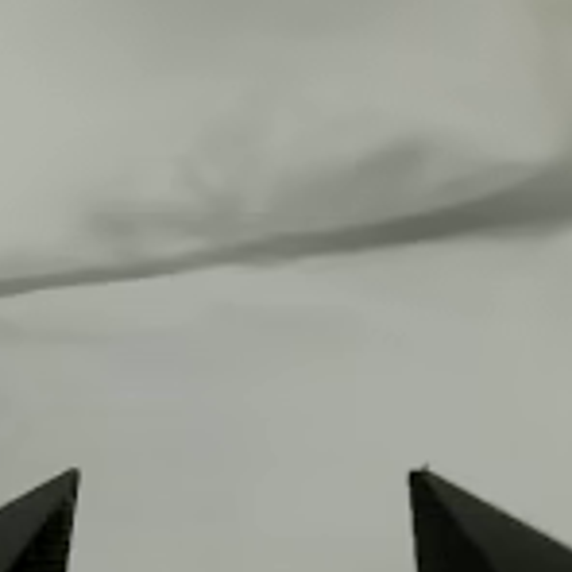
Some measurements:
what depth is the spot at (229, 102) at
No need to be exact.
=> about 10 inches
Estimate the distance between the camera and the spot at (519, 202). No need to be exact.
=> about 9 inches
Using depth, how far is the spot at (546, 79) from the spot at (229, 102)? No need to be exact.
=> about 4 inches
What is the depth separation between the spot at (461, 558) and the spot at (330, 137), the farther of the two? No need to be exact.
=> about 3 inches
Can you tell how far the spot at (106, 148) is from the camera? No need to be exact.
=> about 11 inches
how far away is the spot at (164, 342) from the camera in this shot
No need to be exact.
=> about 12 inches
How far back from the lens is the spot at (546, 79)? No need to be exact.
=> about 8 inches
